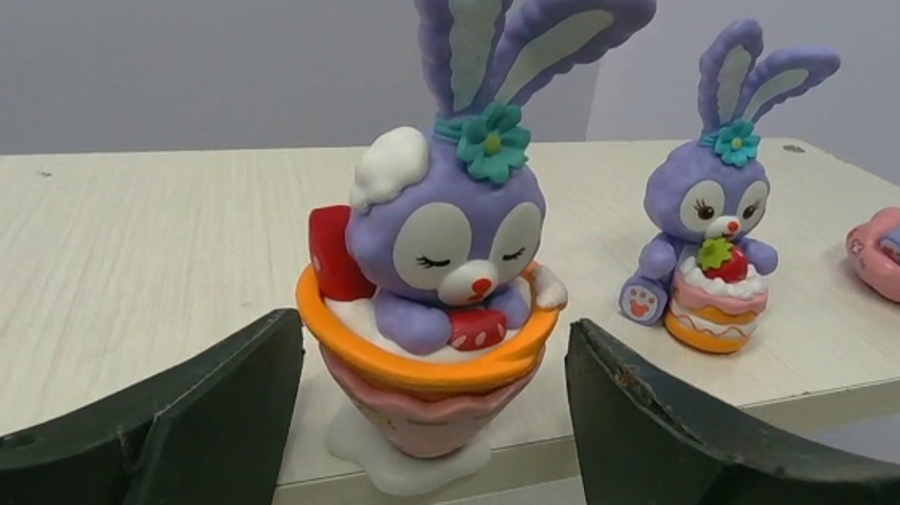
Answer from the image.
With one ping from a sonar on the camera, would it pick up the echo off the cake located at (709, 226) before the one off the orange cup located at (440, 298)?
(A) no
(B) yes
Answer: (A) no
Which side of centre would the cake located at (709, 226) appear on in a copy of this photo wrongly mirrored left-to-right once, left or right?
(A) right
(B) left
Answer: (B) left
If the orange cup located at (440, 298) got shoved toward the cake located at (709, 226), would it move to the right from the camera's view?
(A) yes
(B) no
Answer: (A) yes
